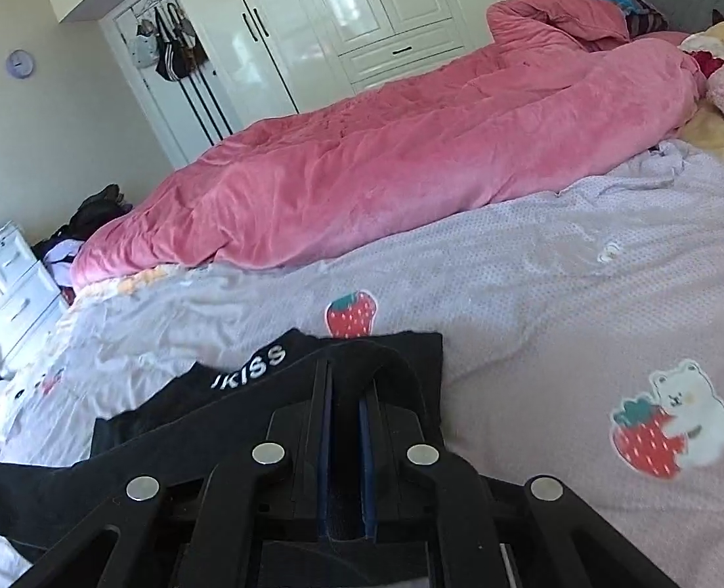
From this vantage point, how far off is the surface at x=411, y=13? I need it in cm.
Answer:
about 208.0 centimeters
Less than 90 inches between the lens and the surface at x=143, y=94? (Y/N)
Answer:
N
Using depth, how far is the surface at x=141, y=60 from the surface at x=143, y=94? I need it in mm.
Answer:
about 322 millimeters
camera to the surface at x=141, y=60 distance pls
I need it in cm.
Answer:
about 262.8 centimeters
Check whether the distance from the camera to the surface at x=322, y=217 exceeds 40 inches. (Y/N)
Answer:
N
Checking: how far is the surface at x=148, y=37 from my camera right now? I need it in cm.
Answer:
about 250.7 centimeters
